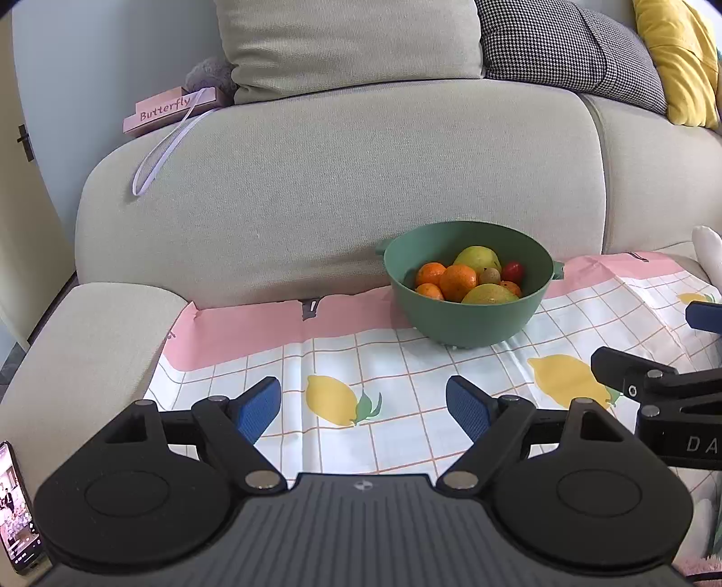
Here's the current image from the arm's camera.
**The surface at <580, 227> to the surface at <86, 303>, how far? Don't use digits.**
eight hundred thirty-one millimetres

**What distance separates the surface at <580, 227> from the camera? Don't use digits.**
four hundred eighty-eight millimetres

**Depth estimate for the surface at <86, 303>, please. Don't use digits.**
four hundred four millimetres

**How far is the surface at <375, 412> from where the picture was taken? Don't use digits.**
three hundred eleven millimetres

